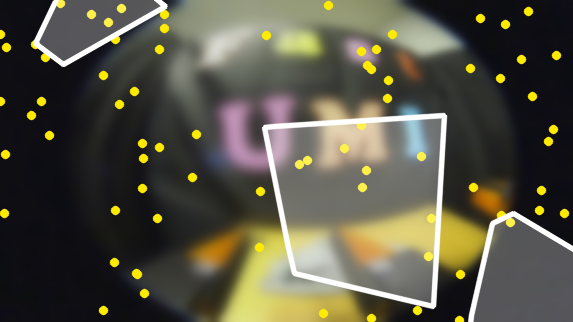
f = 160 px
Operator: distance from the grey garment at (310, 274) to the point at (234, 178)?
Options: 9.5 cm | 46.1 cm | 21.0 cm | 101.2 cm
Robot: 46.1 cm
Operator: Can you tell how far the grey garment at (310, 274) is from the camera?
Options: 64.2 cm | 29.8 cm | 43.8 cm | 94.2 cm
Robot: 29.8 cm
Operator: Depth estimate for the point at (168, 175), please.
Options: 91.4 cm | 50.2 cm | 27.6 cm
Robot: 50.2 cm
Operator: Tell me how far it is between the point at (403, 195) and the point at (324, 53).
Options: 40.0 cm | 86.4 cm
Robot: 86.4 cm
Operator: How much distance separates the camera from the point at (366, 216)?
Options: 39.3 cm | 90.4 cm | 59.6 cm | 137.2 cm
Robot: 59.6 cm
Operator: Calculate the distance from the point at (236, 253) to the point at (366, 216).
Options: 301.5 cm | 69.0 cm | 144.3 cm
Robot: 69.0 cm
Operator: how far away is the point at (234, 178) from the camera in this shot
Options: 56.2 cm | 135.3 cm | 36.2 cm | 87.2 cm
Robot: 56.2 cm
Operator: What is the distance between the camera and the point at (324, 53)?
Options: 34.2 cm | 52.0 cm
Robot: 52.0 cm
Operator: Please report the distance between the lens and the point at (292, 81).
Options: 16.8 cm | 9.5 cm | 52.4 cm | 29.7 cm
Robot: 52.4 cm
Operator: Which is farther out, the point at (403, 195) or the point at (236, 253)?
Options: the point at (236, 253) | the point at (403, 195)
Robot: the point at (403, 195)
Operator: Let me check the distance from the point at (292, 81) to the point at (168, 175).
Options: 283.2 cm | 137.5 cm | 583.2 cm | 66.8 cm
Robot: 66.8 cm
